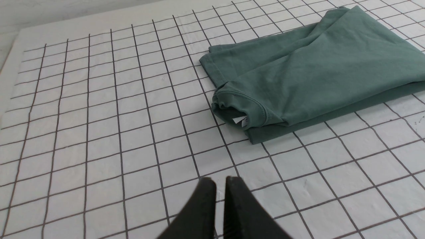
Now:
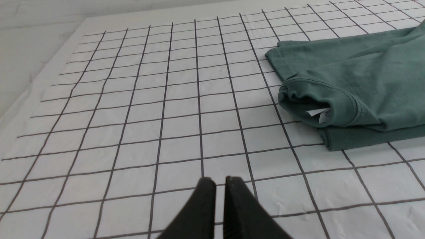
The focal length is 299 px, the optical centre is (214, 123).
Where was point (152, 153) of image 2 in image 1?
[116, 165]
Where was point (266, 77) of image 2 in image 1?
[202, 83]
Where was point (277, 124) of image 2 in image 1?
[213, 126]
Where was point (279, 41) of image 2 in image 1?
[210, 46]
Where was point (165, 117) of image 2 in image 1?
[121, 131]
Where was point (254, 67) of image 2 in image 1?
[192, 74]
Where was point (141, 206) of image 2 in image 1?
[116, 212]
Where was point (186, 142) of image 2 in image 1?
[143, 152]
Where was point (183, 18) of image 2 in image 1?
[120, 23]
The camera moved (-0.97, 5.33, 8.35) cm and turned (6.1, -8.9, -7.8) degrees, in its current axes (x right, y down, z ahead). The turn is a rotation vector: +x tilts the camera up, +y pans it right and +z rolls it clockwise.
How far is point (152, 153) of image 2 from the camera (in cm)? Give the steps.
In image 1: (116, 165)
Lens distortion: small
With the camera's turn undone = (116, 165) rotated by (-6.1, 8.9, 7.8) degrees = (157, 185)
Shift in y = 185 - 153 = 32 px
Pixels from centre = 185 - 123 = 62 px
Depth = (focal length * move down - pixels from centre * move ahead) / shift = (299 * 5.33 - 62 * 8.35) / 32 = (1593.67 - 517.7) / 32 = 1075.97 / 32 = 33.6 cm
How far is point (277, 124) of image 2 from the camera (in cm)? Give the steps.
In image 1: (213, 126)
Lens distortion: small
With the camera's turn undone = (213, 126) rotated by (-6.1, 8.9, 7.8) degrees = (257, 161)
Shift in y = 161 - 124 = 37 px
Pixels from centre = 161 - 123 = 38 px
Depth = (focal length * move down - pixels from centre * move ahead) / shift = (299 * 5.33 - 38 * 8.35) / 37 = (1593.67 - 317.3) / 37 = 1276.37 / 37 = 34.5 cm
